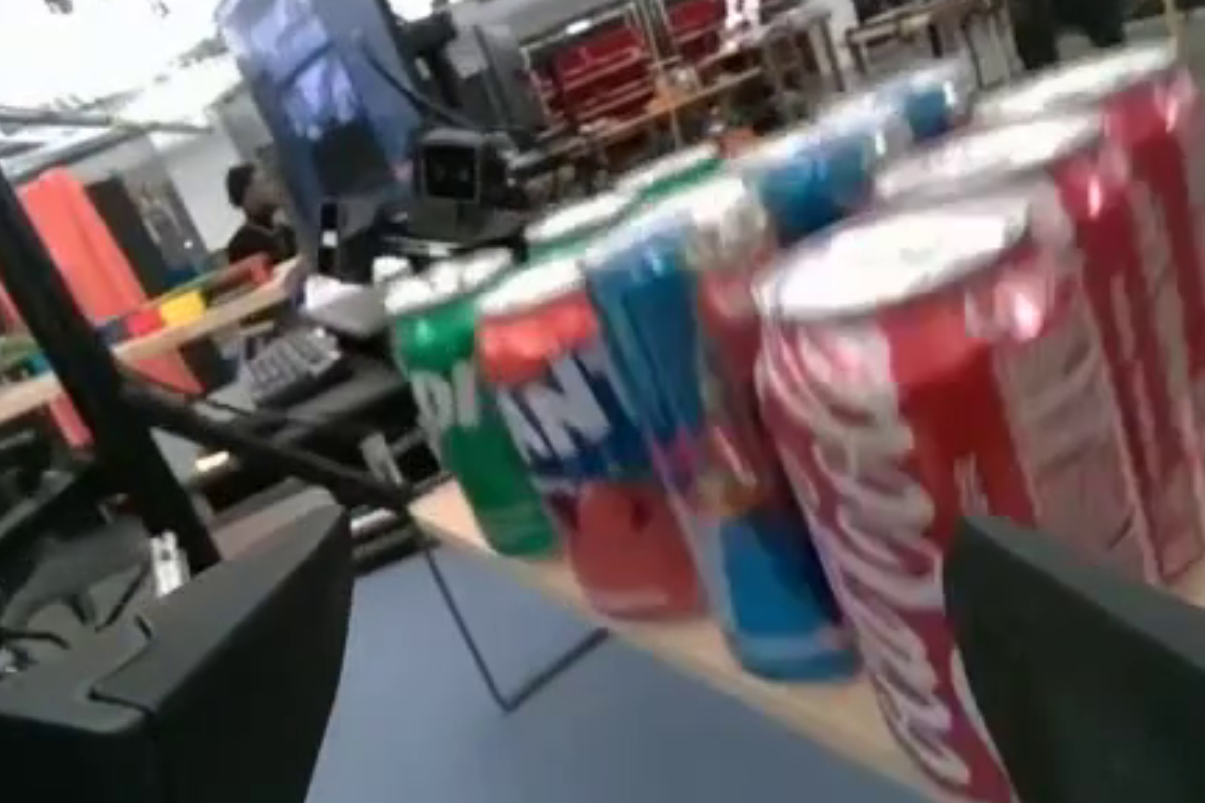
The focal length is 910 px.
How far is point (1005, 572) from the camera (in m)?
0.092
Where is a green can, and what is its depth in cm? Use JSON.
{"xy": [430, 299], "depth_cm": 50.4}
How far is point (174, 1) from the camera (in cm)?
397.0
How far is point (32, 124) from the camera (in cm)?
385.0
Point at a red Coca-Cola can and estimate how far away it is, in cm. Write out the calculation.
Pixel: (933, 377)
Edge pixels: (819, 544), (1125, 459)
Size in the image = sqrt((1125 - 819)^2 + (544 - 459)^2) = 318 px
Physical size: about 7.9 cm
Distance = focal length * physical size / size in the image = 910 * 7.9 / 318 = 22.6 cm
